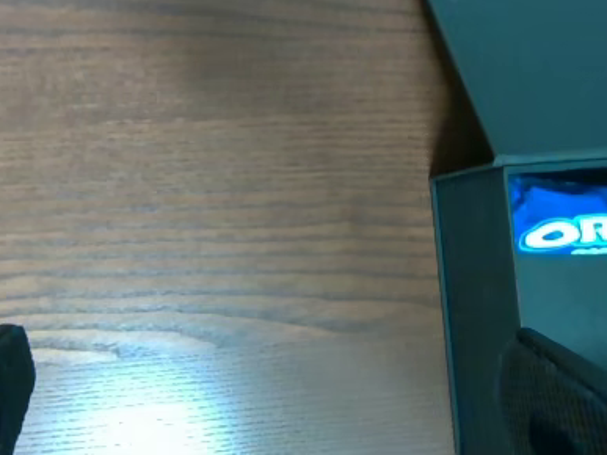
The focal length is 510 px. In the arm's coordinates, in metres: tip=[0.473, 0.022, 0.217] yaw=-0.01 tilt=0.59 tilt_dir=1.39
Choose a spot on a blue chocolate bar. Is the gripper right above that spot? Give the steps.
Blue chocolate bar: pixel (576, 218)
Where the gripper would land: (218, 270)
Offset right in the image ≈ 0.206 m
Offset up in the image ≈ 0.033 m
Image right, in the arm's axes = (cos(yaw), sin(yaw)) = (cos(-0.01), sin(-0.01)) = (1.000, -0.010)
Image up, in the arm's axes = (-sin(yaw), cos(yaw)) = (0.010, 1.000)
Move = offset right · image right + offset up · image up = 0.206 · (1.000, -0.010) + 0.033 · (0.010, 1.000) = (0.206, 0.031) m
New position = tip + move = (0.473, 0.022) + (0.206, 0.031) = (0.679, 0.053) m
Length of the move = √(0.206² + 0.031²) = 0.208 m
Lined up (within 0.02 m)? 0.208 ≥ 0.02, so no
